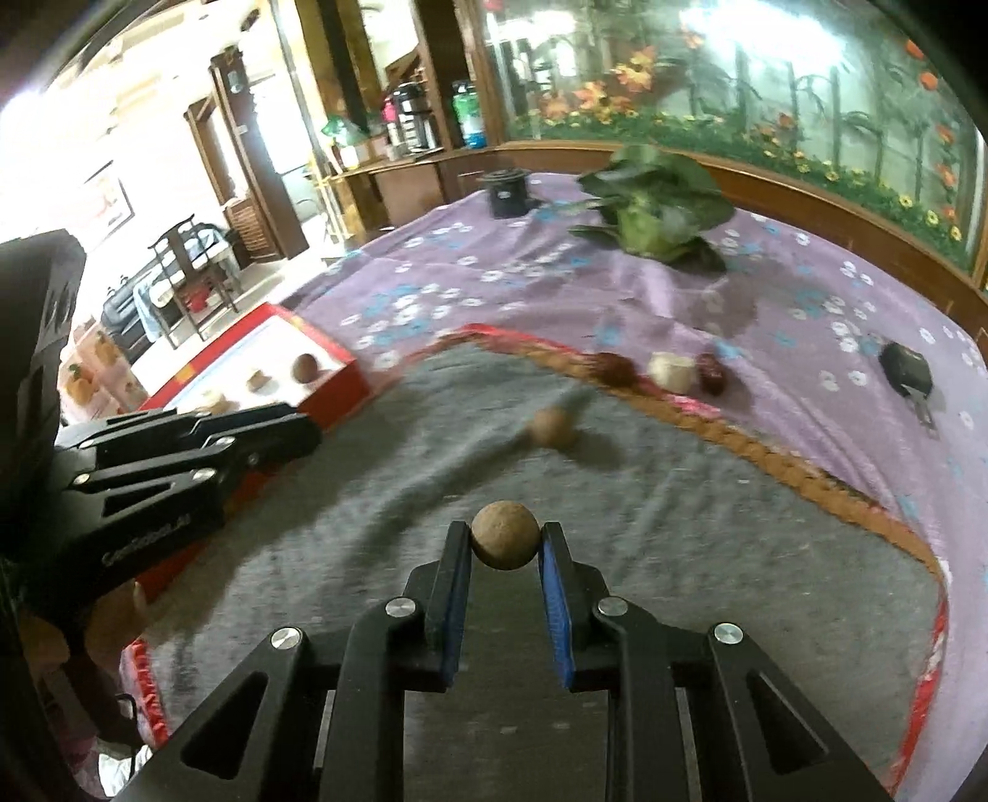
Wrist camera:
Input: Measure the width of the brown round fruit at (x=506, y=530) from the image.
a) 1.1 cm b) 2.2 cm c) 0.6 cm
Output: b)
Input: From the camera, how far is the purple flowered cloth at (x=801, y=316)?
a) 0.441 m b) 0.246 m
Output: b)
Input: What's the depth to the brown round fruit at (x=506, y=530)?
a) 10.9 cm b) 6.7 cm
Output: a)
